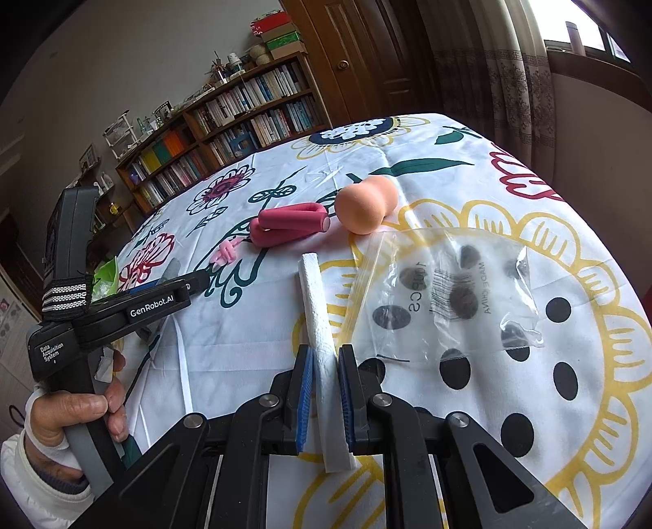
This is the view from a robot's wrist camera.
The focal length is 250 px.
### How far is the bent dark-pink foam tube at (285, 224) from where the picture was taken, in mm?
195

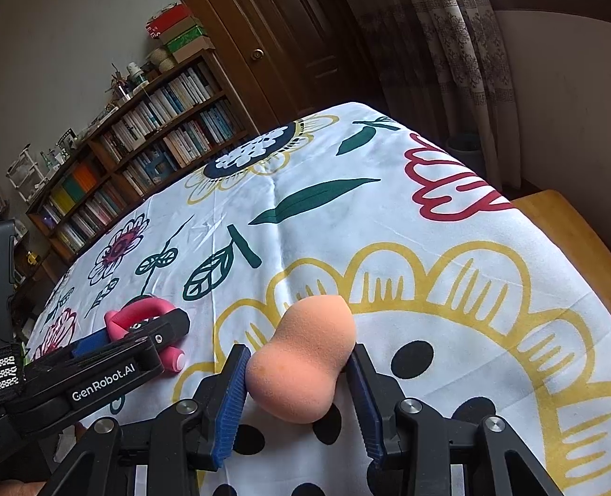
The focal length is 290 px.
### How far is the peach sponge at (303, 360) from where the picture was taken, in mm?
93

